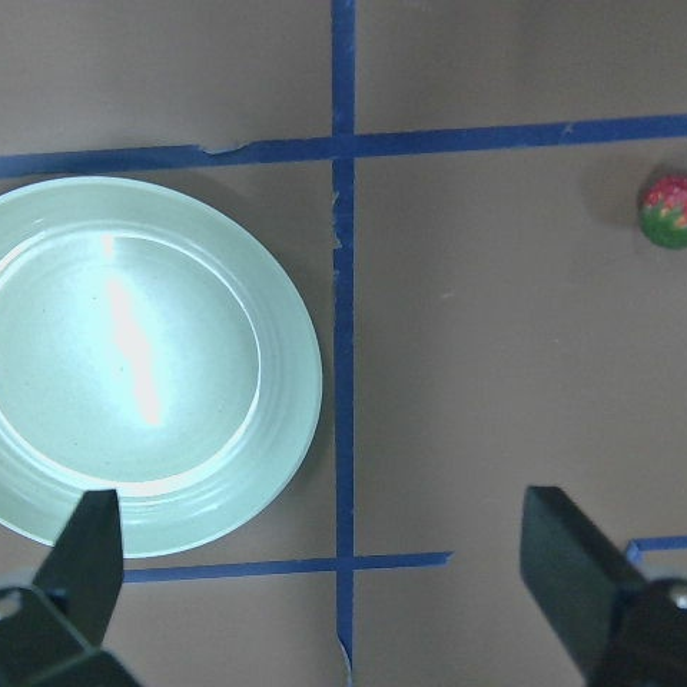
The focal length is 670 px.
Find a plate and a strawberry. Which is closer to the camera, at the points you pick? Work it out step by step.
Plate: pixel (289, 415), depth: about 33.1 cm
Strawberry: pixel (679, 211), depth: about 28.5 cm
Comparison: 28.5 < 33.1
Answer: strawberry
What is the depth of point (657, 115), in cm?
29.3
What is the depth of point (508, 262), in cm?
31.8
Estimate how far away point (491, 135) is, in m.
0.295
